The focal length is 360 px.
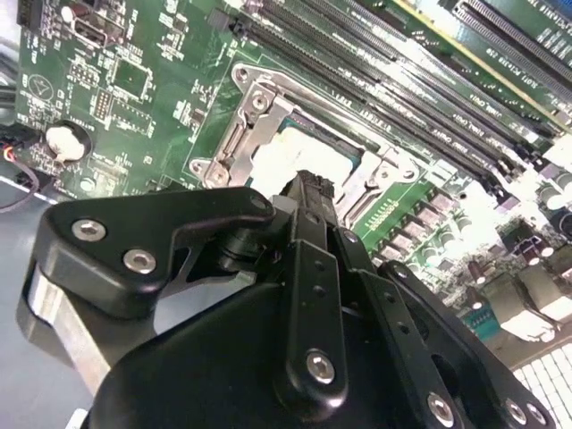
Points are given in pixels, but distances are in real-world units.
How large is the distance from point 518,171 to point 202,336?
0.157 m

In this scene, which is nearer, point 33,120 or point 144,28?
point 144,28

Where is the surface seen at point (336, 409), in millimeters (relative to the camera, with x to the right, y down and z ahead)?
(9, 34, 60)

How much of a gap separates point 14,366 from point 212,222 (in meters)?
0.121

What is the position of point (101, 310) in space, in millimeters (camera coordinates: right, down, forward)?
(-35, 19, 68)

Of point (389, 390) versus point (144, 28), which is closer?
point (389, 390)

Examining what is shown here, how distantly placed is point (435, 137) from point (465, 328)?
0.095 meters

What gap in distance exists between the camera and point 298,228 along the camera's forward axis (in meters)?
0.109

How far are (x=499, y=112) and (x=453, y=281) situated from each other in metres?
0.107

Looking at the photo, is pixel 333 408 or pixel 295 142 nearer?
pixel 333 408

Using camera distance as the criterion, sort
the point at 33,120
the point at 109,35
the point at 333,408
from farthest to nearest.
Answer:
the point at 33,120, the point at 109,35, the point at 333,408

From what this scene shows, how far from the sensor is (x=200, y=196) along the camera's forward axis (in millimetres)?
98

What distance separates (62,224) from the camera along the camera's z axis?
2.67 inches

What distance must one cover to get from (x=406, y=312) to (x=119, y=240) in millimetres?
70

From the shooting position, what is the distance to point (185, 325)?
2.63 inches

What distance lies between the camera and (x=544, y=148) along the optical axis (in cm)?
15.4

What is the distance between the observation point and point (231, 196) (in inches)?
4.17

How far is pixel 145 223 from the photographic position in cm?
7.9

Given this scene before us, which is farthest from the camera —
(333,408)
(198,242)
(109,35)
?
(109,35)

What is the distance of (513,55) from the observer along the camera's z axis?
0.136 m

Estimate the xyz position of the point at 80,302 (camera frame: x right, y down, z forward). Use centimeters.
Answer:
(-3.9, 1.7, 6.7)

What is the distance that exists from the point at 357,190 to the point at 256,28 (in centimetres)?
8.8

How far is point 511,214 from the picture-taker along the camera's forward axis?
18.6 centimetres
